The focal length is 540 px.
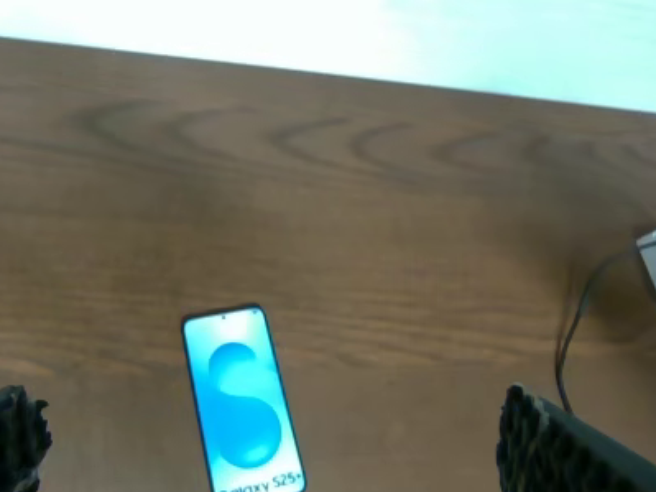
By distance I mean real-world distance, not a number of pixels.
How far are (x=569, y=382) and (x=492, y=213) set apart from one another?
0.195 meters

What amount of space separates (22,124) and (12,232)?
118 millimetres

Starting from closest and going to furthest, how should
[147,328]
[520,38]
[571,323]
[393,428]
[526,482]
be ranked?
[526,482]
[147,328]
[393,428]
[571,323]
[520,38]

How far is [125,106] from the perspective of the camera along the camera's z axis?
1.753ft

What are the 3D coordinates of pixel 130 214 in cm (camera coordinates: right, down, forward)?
(-18.6, -2.9, 48.6)

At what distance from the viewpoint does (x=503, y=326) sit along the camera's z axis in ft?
1.864

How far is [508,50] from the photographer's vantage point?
656mm

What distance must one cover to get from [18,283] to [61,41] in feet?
0.904

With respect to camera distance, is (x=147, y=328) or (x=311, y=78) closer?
(x=147, y=328)

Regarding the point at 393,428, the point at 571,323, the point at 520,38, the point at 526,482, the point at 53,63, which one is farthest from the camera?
the point at 520,38

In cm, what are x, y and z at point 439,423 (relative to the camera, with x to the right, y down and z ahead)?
(10.0, 16.1, 49.9)

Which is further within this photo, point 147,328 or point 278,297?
point 278,297

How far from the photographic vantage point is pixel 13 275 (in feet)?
1.408

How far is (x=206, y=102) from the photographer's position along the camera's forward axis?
568mm

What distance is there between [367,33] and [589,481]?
0.585 metres

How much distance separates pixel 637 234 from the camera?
0.691m

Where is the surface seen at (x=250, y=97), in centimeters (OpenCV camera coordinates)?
(-8.8, -16.6, 59.0)

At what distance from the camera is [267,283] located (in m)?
0.501

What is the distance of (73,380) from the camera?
1.348 feet

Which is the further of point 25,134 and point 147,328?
point 25,134

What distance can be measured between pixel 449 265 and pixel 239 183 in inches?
9.33

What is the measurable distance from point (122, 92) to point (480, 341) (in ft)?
1.468

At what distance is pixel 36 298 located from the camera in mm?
427
